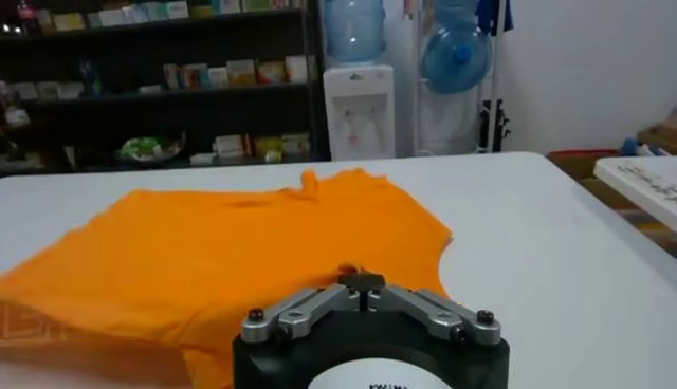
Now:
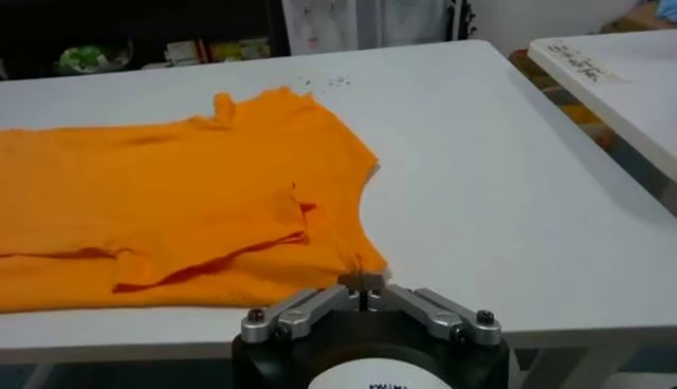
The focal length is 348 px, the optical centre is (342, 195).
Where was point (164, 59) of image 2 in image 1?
[211, 150]
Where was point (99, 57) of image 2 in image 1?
[155, 147]
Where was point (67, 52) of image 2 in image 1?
[128, 142]
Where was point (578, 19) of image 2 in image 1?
[612, 125]
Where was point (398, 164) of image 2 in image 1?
[469, 298]
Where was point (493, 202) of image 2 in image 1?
[601, 364]
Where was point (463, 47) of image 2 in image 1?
[516, 159]
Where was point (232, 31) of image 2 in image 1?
[276, 127]
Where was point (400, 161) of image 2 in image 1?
[471, 294]
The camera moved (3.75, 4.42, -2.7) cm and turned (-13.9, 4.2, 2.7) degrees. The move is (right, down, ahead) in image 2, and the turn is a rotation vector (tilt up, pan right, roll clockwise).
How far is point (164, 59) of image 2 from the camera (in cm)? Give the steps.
Same point in image 1: (211, 150)
Lens distortion: small
Corrected for the turn = (211, 150) rotated by (13.9, -4.2, -2.7) degrees = (167, 64)
Disparity in y = 64 - 59 = 5 px, too small to triangulate
Estimated depth ≈ 189.2 cm
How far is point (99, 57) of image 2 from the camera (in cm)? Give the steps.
Same point in image 1: (155, 147)
Lens distortion: small
Corrected for the turn = (155, 147) rotated by (13.9, -4.2, -2.7) degrees = (102, 63)
Disparity in y = 63 - 57 = 6 px, too small to triangulate
Estimated depth ≈ 164.0 cm
